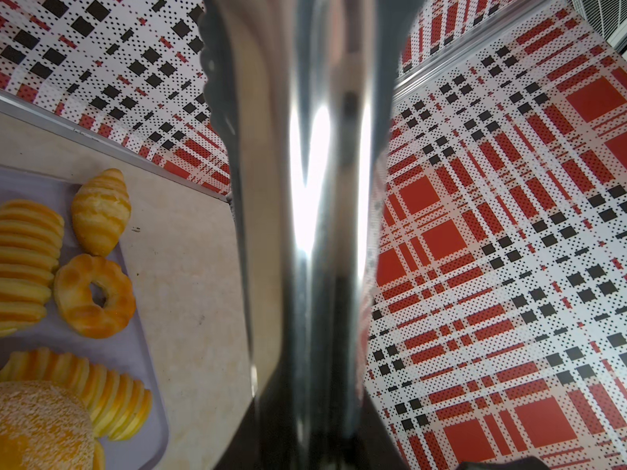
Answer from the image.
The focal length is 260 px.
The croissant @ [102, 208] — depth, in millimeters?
367 millimeters
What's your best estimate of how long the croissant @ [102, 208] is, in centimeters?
12.4 centimeters
